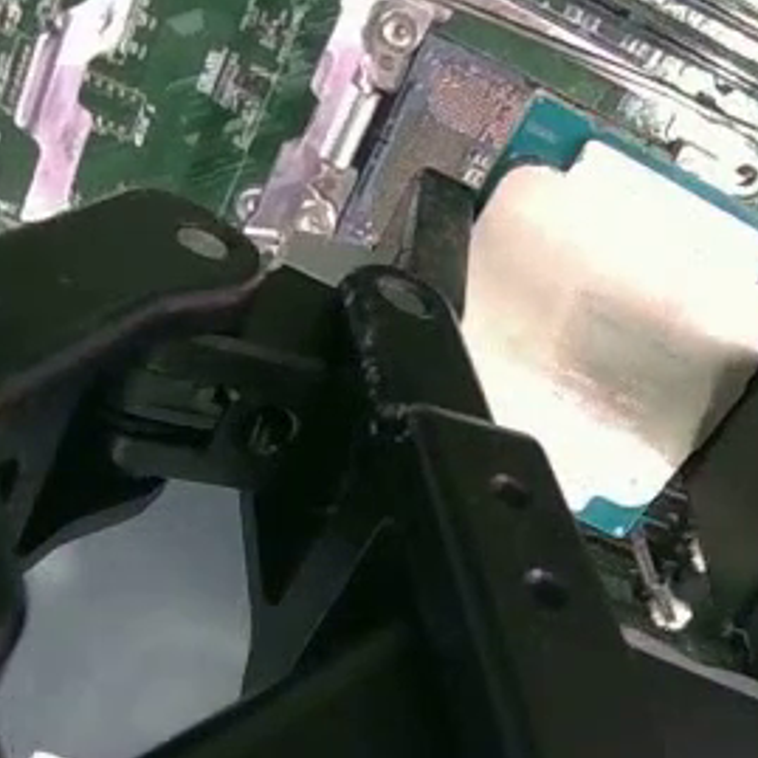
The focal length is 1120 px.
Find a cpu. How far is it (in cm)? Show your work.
Position in the image: (621, 311)
Edge pixels: (479, 210), (724, 404)
Span in the image = √((724 − 479)² + (404 − 210)²) = 313 px
Physical span ≈ 4.3 cm
Distance from the camera = focal length × physical span / span in the image = 1120 × 4.3 / 313 = 15.4 cm
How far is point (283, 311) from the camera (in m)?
0.112
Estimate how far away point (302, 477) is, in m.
0.108
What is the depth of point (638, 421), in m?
0.153
